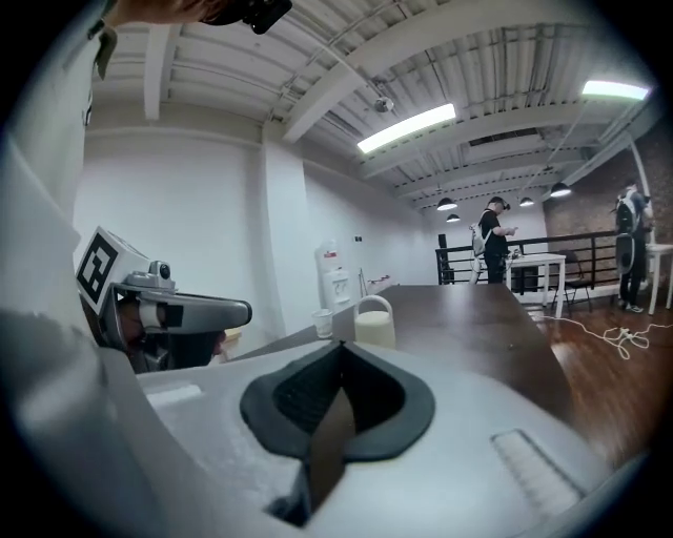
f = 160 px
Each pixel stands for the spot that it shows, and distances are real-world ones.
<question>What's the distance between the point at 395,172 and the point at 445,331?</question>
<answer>13.2 feet</answer>
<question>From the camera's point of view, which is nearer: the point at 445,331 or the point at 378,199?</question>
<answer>The point at 445,331</answer>
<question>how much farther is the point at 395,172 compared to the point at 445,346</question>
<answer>10.1 feet</answer>
